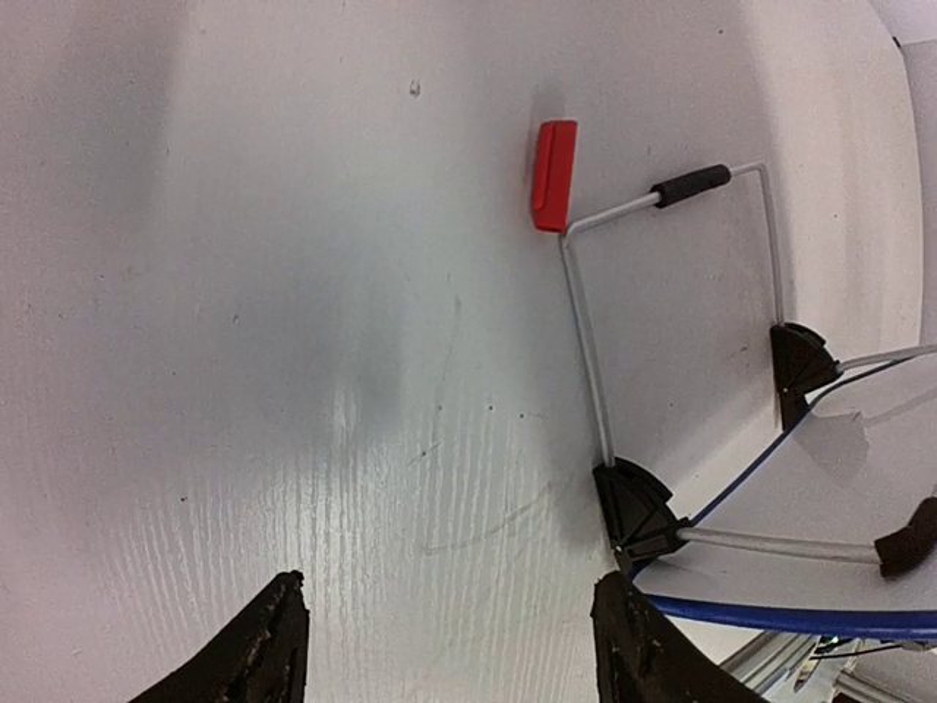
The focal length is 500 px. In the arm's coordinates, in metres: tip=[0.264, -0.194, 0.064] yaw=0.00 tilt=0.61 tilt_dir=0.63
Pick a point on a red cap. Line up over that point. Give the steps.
Red cap: at (554, 176)
Spot straight below the gripper: (352, 486)
Offset right in the image: about 0.068 m
Offset up in the image: about 0.101 m
Image right, in the arm's axes = (cos(yaw), sin(yaw)) = (cos(0.00), sin(0.00)) = (1.000, 0.000)
Image up, in the arm's axes = (-sin(yaw), cos(yaw)) = (0.000, 1.000)
Move = offset right * image right + offset up * image up = 0.068 * (1.000, 0.000) + 0.101 * (0.000, 1.000) = (0.068, 0.101) m
New position = tip + move = (0.264, -0.194) + (0.068, 0.101) = (0.332, -0.093) m
Distance to move = sqrt(0.068^2 + 0.101^2) = 0.122 m
Lined up before the move (within 0.02 m)? 0.122 >= 0.02, so no
